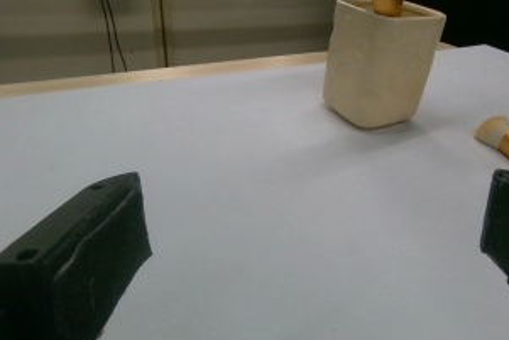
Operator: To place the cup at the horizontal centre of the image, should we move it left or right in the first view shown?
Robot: left
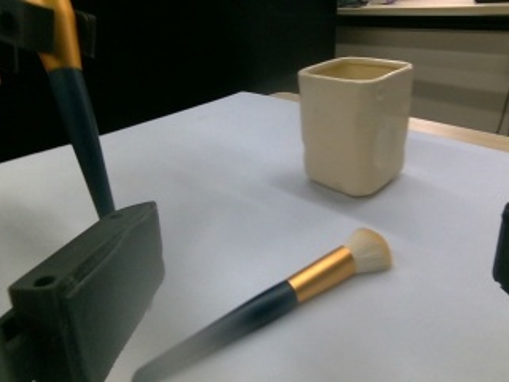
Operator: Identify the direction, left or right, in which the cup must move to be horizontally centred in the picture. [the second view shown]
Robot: left
